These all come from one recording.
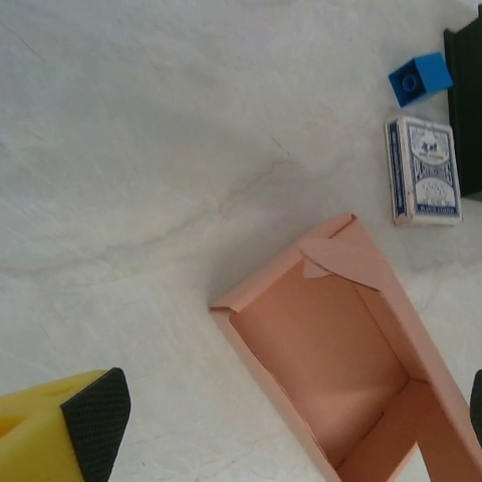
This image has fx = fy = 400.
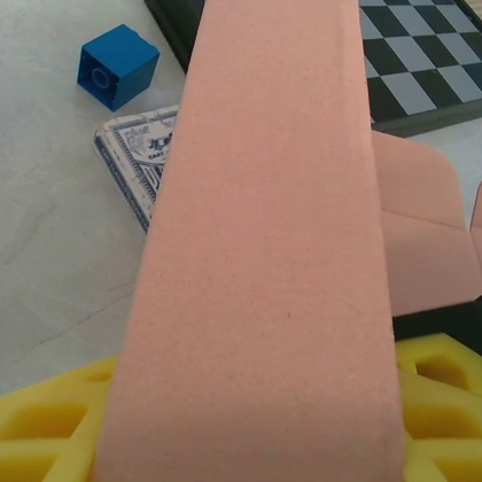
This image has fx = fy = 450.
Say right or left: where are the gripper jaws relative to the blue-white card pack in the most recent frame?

right

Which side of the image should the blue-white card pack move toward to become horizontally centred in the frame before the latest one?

left

